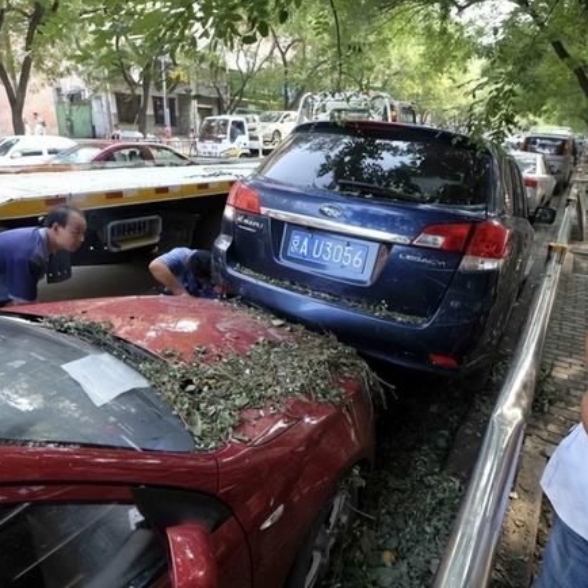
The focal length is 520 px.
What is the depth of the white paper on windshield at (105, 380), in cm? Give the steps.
Edges: (61, 365), (148, 386)
Actual size ≈ 28.7 cm
Apparent size = √((148 - 61)² + (386 - 365)²) = 89 px
Distance = focal length · actual size / apparent size = 520 · 28.7 / 89 = 167.7 cm
